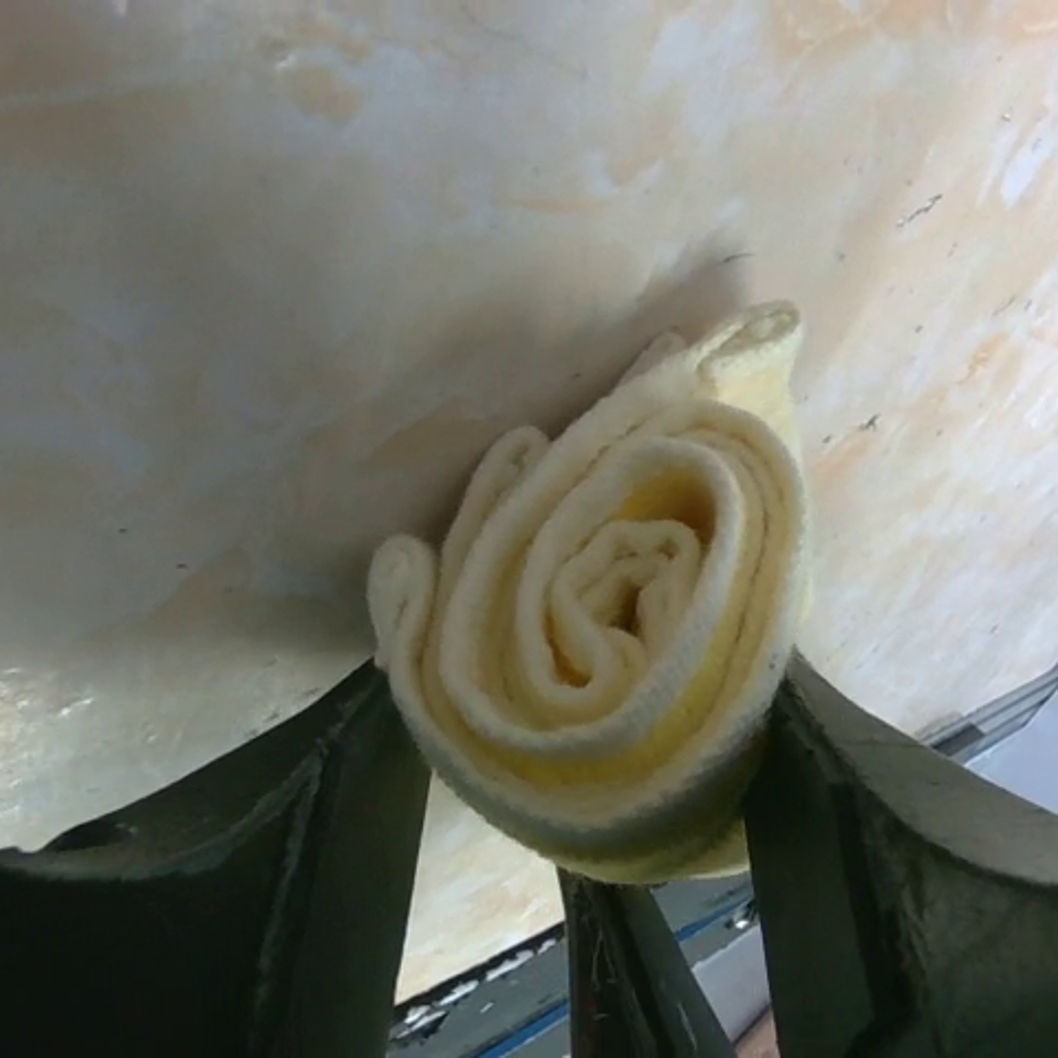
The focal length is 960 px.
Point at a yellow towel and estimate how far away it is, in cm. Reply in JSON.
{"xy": [585, 633], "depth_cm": 11.5}
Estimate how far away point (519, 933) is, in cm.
27.9
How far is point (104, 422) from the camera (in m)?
0.092
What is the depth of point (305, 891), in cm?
8.8
